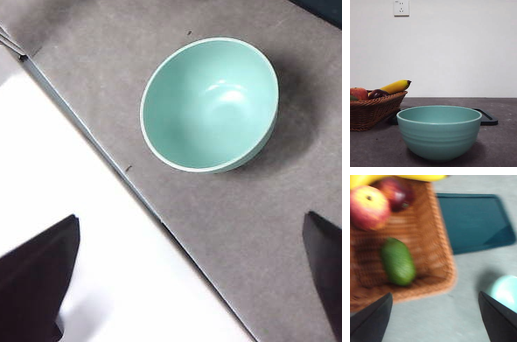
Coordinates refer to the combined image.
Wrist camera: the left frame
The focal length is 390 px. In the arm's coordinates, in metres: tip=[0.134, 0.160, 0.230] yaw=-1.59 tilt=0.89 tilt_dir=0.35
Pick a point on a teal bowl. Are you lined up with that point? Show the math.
Teal bowl: at (210, 105)
Where the gripper would land, going straight down: (303, 280)
Offset right in the picture ≈ -0.067 m
Offset up in the picture ≈ 0.157 m
Picture right, in the arm's axes = (cos(yaw), sin(yaw)) = (cos(-1.59), sin(-1.59)) = (-0.019, -1.000)
Picture up, in the arm's axes = (-sin(yaw), cos(yaw)) = (1.000, -0.019)
Move = offset right · picture right + offset up · picture up = -0.067 · (-0.019, -1.000) + 0.157 · (1.000, -0.019) = (0.158, 0.064) m
New position = tip + move = (0.134, 0.160) + (0.158, 0.064) = (0.292, 0.224) m
Distance to move = √(0.158² + 0.064²) = 0.170 m
Lined up (within 0.02 m)? 0.170 ≥ 0.02, so no
